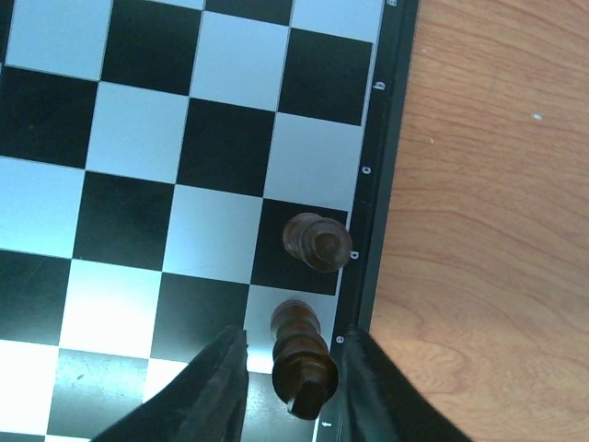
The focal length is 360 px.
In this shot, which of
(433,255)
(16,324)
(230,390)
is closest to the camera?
(230,390)

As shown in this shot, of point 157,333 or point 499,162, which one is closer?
point 157,333

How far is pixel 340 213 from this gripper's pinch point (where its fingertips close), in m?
0.055

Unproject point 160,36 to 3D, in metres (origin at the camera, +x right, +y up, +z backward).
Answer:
(-0.048, 0.066, -0.128)

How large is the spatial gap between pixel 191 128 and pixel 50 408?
11.2cm

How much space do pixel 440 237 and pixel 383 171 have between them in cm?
4.3

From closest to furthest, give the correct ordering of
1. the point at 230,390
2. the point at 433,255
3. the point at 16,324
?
the point at 230,390 < the point at 16,324 < the point at 433,255

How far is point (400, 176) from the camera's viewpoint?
15.2 cm

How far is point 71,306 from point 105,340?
0.056 feet

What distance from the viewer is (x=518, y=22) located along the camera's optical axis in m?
0.155

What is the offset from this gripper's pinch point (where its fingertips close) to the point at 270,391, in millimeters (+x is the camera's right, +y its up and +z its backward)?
(-10, -30, -38)

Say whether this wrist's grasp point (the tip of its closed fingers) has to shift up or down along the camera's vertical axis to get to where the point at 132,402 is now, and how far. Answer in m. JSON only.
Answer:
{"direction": "down", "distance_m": 0.032}

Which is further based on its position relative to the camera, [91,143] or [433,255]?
[433,255]

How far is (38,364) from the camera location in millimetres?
126

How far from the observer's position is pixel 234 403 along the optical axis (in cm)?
7.8

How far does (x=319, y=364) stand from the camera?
0.082 metres

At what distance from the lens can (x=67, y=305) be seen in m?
0.127

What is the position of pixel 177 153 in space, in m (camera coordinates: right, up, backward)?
(-0.042, 0.024, -0.129)

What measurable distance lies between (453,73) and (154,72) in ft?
0.397

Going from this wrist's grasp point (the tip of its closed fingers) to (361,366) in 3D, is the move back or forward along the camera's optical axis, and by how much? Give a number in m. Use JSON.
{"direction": "back", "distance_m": 0.025}

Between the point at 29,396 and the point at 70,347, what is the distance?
0.072ft

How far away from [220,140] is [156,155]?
2.3 centimetres

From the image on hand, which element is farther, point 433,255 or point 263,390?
point 433,255

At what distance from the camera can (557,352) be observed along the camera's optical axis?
0.159 metres

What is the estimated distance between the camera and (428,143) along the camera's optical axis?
0.153 m

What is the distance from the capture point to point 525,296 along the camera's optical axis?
15.7cm

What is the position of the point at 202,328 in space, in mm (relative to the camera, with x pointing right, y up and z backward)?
(-33, -39, -130)
